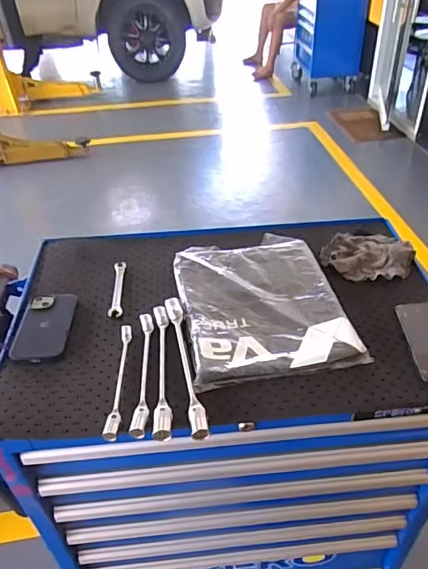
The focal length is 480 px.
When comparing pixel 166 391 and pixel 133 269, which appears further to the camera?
pixel 133 269

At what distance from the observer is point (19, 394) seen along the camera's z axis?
0.632 meters

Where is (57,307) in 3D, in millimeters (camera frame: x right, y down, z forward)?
(-249, 39, 783)

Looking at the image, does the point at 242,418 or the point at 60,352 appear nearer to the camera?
the point at 242,418

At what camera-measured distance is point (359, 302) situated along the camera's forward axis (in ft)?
2.504

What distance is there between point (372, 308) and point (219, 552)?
1.900 ft

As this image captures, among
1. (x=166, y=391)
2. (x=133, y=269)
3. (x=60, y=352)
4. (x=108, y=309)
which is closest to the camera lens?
(x=166, y=391)

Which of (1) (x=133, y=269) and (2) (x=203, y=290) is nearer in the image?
(2) (x=203, y=290)

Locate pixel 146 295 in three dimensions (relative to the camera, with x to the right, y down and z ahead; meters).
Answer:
(-0.111, 0.020, 0.810)

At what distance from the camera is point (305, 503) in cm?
85.3

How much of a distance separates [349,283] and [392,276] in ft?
0.244

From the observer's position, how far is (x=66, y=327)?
29.37 inches

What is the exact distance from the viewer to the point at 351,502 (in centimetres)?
83.9

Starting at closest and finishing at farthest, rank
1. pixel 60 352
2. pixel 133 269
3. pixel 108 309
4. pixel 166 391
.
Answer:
pixel 166 391 → pixel 60 352 → pixel 108 309 → pixel 133 269

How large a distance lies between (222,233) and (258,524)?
22.76 inches

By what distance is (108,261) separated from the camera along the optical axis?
891mm

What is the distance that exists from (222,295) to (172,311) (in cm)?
8.5

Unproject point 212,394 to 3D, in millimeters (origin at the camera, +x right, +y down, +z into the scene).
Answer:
(-2, 145, 619)

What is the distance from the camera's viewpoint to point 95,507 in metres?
0.756

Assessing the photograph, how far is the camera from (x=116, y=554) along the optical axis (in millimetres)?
841

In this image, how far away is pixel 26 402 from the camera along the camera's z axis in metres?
0.620

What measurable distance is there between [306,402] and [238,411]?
0.094 meters

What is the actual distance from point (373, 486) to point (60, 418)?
550 millimetres
